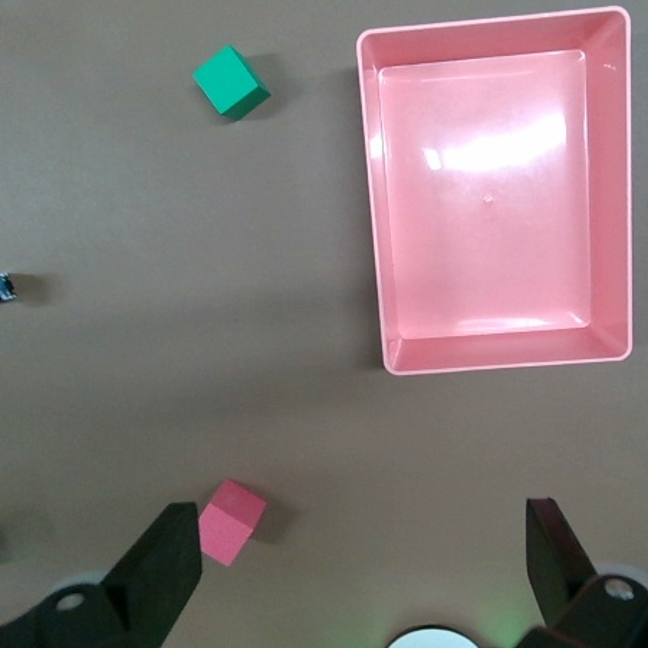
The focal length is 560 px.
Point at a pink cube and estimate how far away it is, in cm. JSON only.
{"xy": [229, 519], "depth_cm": 63.2}
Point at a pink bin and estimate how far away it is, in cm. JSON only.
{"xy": [497, 117], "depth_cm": 58.8}
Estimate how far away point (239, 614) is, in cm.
72.6
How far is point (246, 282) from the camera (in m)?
0.639
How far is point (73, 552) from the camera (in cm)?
72.0
